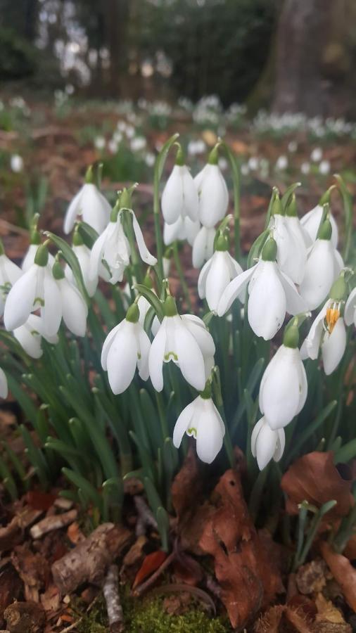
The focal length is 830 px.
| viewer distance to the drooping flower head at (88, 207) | 27.6 cm |
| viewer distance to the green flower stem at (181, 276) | 30.9 cm |
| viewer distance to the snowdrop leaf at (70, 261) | 25.0 cm |
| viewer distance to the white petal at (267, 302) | 22.1 cm |
